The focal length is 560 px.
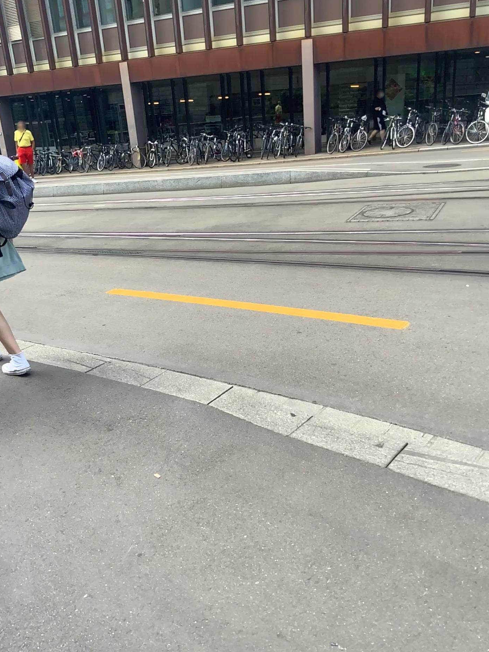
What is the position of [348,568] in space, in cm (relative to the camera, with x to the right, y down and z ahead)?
(34, 80, 186)

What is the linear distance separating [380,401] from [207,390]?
3.13 ft

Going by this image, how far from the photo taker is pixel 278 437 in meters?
2.66

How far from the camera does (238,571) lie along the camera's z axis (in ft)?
6.14

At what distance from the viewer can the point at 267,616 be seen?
1694mm

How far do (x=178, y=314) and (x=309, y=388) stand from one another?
179cm

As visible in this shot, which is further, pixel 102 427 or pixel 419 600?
pixel 102 427

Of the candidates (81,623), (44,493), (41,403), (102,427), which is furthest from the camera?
(41,403)

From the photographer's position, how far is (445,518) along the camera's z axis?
80.9 inches

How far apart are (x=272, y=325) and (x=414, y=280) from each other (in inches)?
61.2

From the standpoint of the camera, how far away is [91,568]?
1919 millimetres

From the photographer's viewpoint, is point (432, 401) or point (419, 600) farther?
point (432, 401)

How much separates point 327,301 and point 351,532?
2821 millimetres

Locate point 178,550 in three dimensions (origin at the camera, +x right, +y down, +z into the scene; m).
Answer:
(-0.23, 0.79, 1.98)

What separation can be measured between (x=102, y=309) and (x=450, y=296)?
296 cm

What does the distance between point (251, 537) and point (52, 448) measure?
1.14 meters

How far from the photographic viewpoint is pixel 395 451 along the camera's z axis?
2.51 meters

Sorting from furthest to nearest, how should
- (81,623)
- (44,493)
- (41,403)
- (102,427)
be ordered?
(41,403)
(102,427)
(44,493)
(81,623)

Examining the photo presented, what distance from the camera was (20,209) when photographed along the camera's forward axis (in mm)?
3311

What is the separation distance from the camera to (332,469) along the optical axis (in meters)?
2.39

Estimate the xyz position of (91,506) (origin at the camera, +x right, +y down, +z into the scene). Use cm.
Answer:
(-61, 72, 223)

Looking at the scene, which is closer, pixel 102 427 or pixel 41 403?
pixel 102 427

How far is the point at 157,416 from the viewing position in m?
2.87
